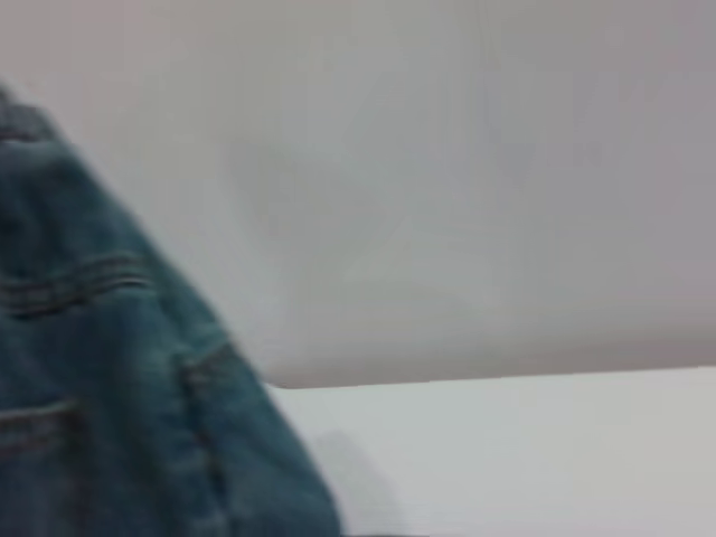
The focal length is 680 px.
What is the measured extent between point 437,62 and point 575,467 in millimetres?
194

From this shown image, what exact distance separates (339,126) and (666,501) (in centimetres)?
23.1

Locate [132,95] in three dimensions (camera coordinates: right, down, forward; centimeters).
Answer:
(-13.3, -9.9, 38.9)

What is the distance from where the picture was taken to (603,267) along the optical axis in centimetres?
34.9

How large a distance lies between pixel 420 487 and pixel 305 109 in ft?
0.654

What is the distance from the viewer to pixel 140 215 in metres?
0.428

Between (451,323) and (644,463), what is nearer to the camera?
(644,463)

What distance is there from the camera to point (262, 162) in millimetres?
385

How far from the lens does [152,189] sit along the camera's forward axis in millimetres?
416

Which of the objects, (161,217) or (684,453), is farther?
(161,217)

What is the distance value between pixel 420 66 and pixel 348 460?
197 mm

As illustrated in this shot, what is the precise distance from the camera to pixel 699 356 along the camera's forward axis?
1.137 feet

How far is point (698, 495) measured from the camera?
246mm

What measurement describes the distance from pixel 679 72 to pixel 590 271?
105mm

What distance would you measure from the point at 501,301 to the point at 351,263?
89mm

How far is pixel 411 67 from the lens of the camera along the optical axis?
1.092 ft

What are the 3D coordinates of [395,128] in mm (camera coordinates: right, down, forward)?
(15, -73, 350)

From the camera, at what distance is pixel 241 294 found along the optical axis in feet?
1.434

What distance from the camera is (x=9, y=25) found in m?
0.393

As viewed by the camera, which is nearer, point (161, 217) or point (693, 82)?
point (693, 82)

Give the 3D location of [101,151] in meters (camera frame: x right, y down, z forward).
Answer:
(-0.160, -0.072, 0.414)
